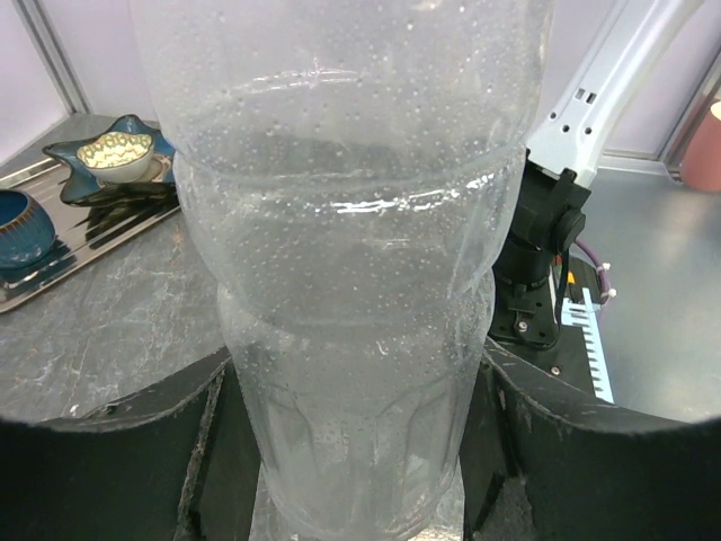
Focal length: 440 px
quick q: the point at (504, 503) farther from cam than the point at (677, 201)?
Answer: No
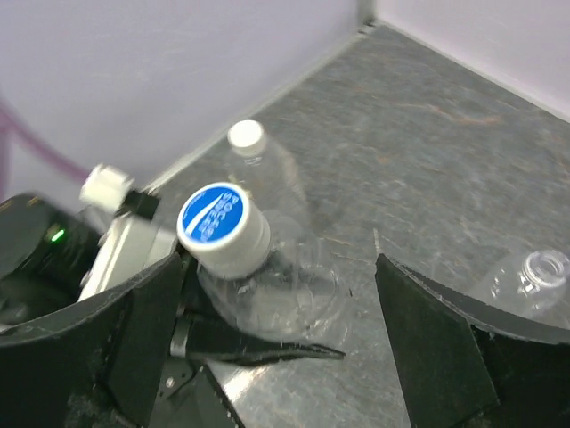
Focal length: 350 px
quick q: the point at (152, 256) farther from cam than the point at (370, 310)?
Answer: No
